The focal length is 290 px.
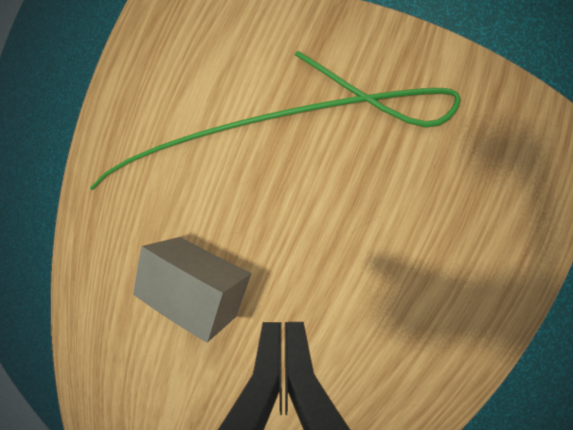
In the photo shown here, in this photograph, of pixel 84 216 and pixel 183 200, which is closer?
pixel 183 200

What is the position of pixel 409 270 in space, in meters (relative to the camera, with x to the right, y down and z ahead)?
(0.086, 0.039, 0.190)

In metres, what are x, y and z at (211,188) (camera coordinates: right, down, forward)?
(-0.059, -0.021, 0.226)

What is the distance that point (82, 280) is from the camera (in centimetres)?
28.6

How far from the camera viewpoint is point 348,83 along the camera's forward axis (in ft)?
0.61

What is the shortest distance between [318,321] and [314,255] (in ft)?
0.17

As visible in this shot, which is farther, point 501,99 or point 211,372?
point 211,372

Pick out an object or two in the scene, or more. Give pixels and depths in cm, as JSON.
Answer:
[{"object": "block", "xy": [190, 286], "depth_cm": 18.2}]

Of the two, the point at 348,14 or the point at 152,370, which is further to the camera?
the point at 152,370

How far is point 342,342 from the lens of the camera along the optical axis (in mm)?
207

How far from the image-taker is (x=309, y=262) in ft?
0.69

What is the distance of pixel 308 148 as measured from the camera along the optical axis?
0.20 meters

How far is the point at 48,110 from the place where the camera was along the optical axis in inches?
63.97

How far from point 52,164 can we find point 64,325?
198.0cm

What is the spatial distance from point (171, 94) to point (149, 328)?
0.23 m

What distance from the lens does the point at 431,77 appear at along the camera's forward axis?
0.17 metres

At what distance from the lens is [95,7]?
1448mm

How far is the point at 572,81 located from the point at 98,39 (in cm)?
273.3
